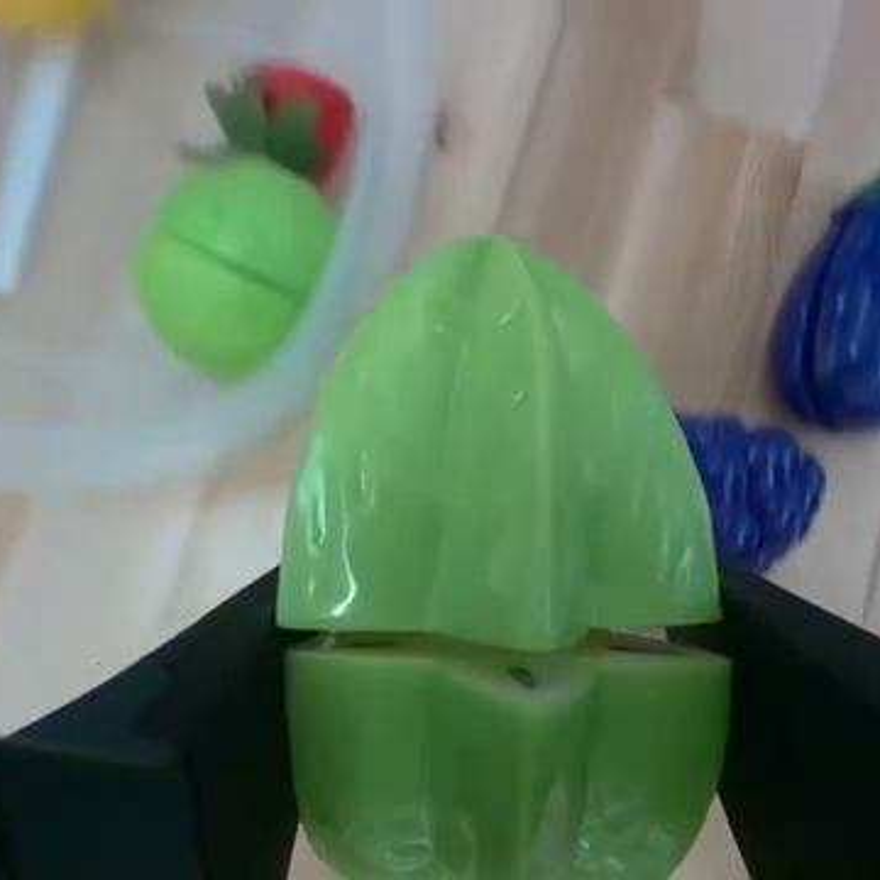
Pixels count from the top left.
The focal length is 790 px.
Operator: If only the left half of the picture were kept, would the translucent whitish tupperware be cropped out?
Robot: no
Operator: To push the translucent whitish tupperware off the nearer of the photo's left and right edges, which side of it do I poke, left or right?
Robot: right
